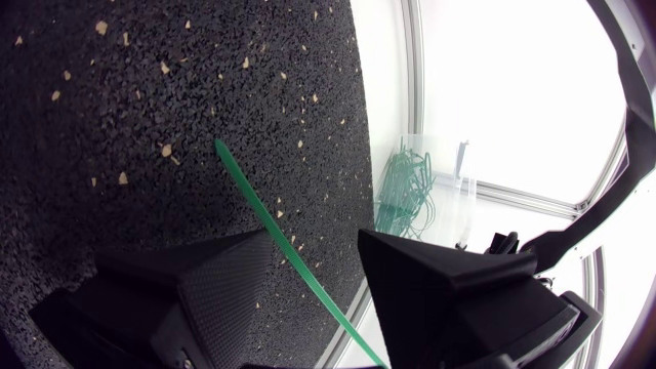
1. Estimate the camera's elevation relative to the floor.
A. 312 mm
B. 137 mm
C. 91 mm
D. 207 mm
C. 91 mm
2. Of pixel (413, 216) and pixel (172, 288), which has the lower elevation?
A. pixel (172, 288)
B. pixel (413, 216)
A. pixel (172, 288)
